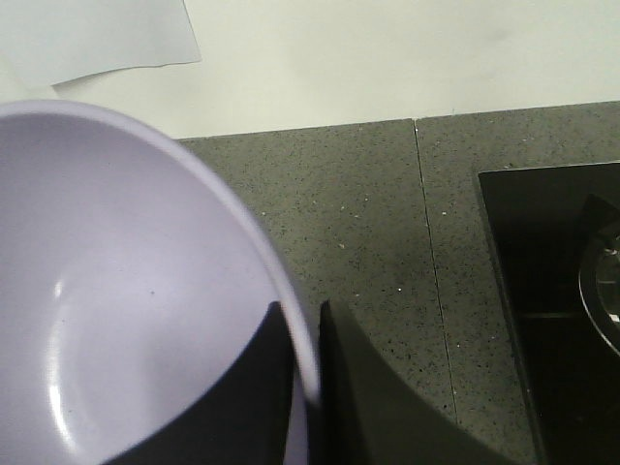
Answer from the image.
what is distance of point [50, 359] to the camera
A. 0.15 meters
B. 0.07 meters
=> A
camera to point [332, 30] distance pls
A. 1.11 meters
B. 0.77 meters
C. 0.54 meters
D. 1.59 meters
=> C
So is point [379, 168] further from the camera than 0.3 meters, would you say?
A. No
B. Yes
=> B
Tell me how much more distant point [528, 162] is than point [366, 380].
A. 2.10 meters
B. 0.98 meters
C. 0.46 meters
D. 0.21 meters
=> C
